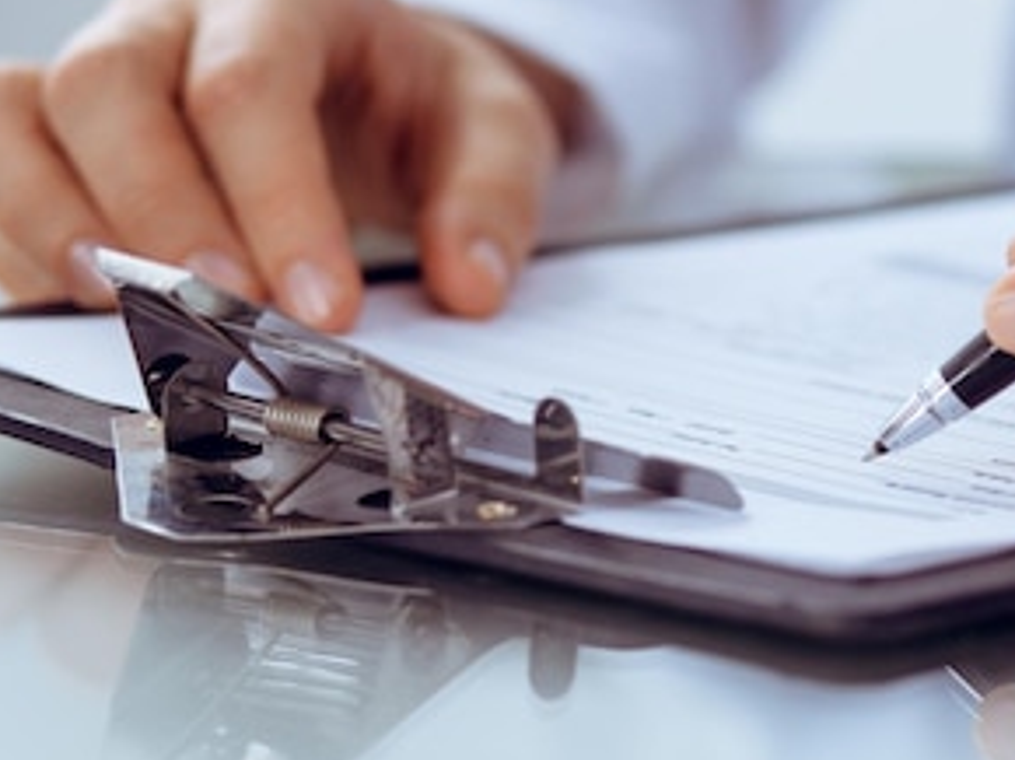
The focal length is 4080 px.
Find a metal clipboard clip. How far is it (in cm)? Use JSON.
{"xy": [337, 436], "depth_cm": 57.7}
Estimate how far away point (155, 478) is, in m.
0.59
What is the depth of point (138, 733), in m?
0.52
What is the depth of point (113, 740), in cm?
51.9
